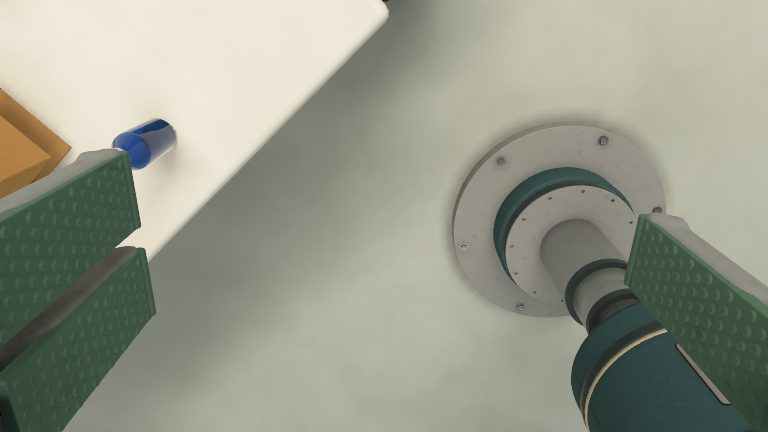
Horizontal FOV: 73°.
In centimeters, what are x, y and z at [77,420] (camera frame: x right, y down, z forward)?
(-102.4, 68.3, 173.4)

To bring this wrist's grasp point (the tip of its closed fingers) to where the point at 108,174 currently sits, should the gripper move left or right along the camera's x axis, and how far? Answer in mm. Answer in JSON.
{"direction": "left", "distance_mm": 82}

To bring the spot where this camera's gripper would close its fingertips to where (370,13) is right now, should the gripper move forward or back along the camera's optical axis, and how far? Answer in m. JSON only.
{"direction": "forward", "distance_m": 0.360}

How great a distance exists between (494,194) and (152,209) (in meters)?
0.920

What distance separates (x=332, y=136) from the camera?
1.343 metres

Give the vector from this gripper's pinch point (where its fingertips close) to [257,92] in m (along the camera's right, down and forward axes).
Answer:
(-0.140, -0.144, 0.393)

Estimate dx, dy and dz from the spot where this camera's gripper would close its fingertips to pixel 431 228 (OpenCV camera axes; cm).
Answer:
(13.1, 2.6, 126.5)

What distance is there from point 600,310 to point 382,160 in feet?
2.147

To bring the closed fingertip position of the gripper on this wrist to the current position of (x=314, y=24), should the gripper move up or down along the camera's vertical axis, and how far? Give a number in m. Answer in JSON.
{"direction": "up", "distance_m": 0.208}

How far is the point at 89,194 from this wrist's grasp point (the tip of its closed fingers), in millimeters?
90

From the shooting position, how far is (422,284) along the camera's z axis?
1510mm

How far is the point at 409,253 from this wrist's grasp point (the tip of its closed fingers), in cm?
130.2

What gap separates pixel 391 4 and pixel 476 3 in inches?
7.83

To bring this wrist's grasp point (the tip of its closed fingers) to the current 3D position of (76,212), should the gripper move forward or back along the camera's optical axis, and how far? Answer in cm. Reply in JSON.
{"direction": "back", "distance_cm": 3.8}

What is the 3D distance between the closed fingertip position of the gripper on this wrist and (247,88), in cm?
44.5

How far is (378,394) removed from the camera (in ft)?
5.484

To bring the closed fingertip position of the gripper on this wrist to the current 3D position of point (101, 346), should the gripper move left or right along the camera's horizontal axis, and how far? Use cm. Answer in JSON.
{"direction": "left", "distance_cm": 8.4}

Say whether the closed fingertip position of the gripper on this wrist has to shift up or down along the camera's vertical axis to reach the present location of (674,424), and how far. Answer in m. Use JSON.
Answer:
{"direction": "down", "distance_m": 0.241}

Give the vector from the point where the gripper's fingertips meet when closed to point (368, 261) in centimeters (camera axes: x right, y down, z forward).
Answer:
(-4.5, 12.1, 130.8)

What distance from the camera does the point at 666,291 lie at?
0.154 m
